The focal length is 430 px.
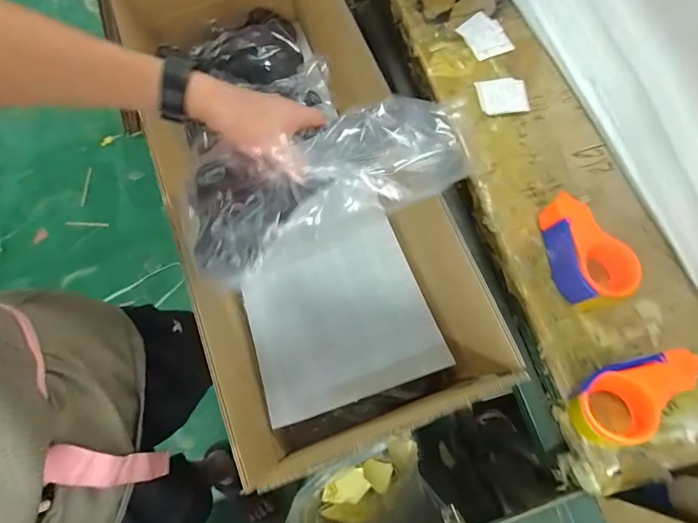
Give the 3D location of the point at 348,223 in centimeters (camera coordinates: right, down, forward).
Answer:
(-0.1, -6.3, 70.9)

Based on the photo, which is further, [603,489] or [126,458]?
[603,489]

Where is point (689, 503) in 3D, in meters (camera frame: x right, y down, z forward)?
(0.415, 0.294, 0.518)

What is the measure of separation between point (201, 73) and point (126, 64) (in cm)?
5.8

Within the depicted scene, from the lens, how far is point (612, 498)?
56.9 cm

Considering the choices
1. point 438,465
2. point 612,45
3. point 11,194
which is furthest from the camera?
point 11,194

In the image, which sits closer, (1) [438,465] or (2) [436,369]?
(2) [436,369]

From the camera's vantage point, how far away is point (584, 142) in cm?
70.1

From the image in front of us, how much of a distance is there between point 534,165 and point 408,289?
0.947ft

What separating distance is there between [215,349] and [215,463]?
77.3cm

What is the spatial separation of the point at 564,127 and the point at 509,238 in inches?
9.09

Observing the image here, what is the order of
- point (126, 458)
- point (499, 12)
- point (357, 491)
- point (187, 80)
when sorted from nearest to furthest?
point (187, 80) < point (126, 458) < point (499, 12) < point (357, 491)

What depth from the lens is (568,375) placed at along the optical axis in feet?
1.883

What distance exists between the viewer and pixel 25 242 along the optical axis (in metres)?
1.492

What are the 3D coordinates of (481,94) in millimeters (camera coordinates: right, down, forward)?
(228, -288, 732)

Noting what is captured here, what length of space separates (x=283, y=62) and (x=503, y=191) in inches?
19.49

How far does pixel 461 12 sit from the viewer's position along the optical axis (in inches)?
31.17

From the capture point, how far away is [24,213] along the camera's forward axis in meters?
1.561

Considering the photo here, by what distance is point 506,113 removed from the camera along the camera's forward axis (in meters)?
0.721

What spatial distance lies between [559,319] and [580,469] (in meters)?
0.204

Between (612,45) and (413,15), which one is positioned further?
(413,15)

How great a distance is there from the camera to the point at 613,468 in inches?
21.38

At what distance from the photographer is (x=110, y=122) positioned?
163.1 centimetres
